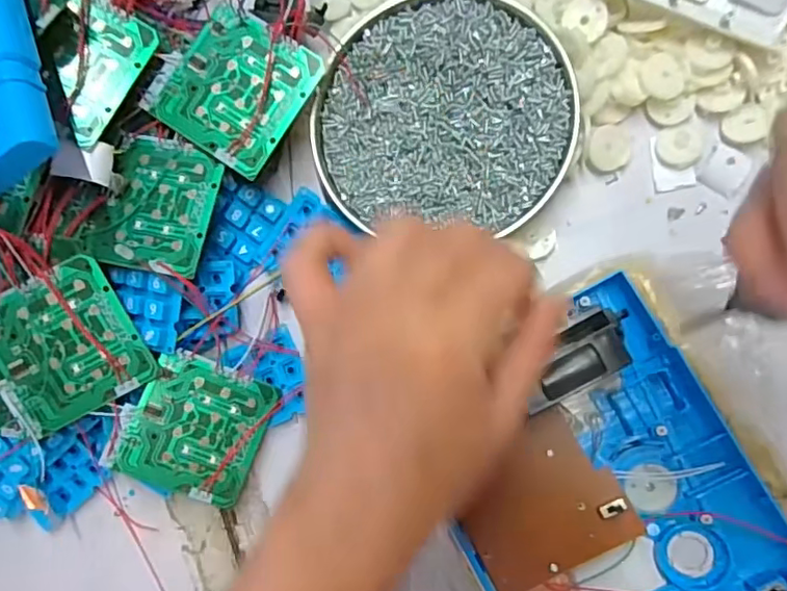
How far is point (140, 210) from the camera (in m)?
0.306
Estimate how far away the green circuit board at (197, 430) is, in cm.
32.9
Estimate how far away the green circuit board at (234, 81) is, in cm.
31.5
